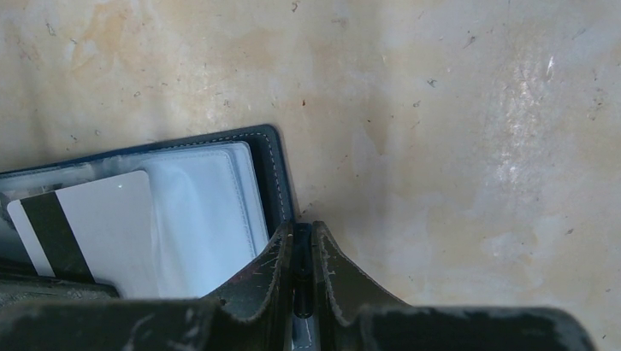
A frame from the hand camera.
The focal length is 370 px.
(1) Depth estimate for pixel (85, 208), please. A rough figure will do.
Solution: 6 inches
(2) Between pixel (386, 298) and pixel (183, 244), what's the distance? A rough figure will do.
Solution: 4 inches
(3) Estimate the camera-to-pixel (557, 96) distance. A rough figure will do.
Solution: 5 inches
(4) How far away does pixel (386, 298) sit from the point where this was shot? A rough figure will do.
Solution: 3 inches
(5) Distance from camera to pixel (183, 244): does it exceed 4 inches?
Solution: yes
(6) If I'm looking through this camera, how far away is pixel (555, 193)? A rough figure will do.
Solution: 5 inches
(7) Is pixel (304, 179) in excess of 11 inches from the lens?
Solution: no
